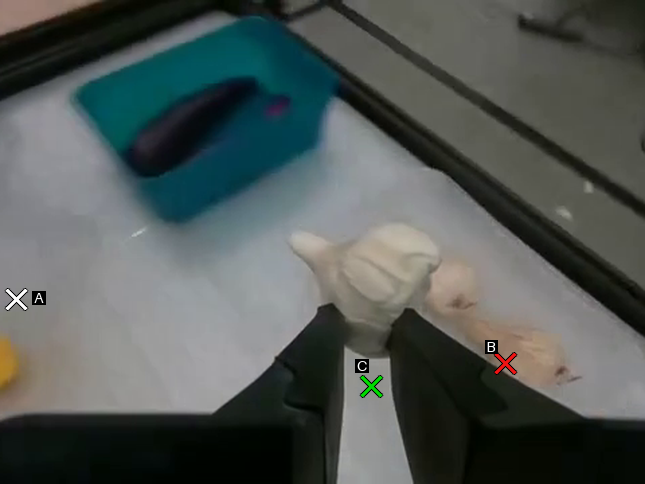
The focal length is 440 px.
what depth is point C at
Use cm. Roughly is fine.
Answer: 29 cm
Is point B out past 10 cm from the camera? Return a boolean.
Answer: true
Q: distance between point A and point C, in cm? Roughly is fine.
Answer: 26 cm
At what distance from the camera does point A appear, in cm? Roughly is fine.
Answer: 32 cm
